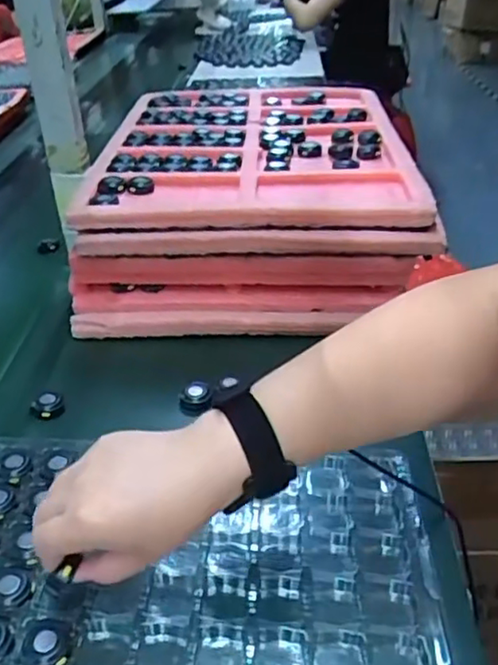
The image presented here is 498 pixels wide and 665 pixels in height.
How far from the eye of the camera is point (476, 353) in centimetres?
38.3

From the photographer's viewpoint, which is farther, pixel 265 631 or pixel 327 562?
pixel 327 562

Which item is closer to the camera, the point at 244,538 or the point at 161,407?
the point at 244,538

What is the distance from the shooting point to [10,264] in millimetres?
916

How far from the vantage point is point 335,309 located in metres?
0.689

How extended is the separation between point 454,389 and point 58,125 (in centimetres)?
59.5

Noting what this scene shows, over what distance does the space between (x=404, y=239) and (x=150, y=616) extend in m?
0.426

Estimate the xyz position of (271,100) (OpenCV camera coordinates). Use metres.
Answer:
(0.037, -0.377, 1.030)

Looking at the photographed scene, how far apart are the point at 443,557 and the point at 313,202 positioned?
403mm

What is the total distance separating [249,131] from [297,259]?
33.5cm

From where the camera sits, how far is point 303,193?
71.0 cm

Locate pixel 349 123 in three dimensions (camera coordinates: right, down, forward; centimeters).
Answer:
(14.0, -29.1, 88.4)

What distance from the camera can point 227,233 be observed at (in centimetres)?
64.5

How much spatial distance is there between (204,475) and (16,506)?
0.637 ft

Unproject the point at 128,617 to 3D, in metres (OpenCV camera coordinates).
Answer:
(-0.079, 0.187, 0.410)

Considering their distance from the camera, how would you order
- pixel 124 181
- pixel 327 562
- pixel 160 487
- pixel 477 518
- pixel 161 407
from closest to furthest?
pixel 160 487 < pixel 327 562 < pixel 161 407 < pixel 124 181 < pixel 477 518

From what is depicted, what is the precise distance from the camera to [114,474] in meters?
0.376

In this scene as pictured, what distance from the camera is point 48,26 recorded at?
0.690 meters

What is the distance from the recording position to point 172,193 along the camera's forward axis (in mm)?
712

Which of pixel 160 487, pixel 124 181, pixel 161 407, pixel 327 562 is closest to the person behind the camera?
pixel 160 487

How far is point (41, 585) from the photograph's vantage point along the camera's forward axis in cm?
42.4

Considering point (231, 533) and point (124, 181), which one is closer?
point (231, 533)

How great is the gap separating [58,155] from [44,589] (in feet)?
1.786
